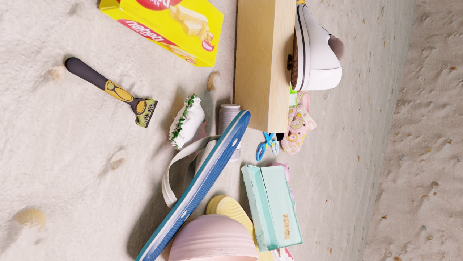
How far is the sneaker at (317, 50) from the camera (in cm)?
61.6
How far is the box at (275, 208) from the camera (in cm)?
74.5
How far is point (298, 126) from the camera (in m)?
0.866
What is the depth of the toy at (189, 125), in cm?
54.8
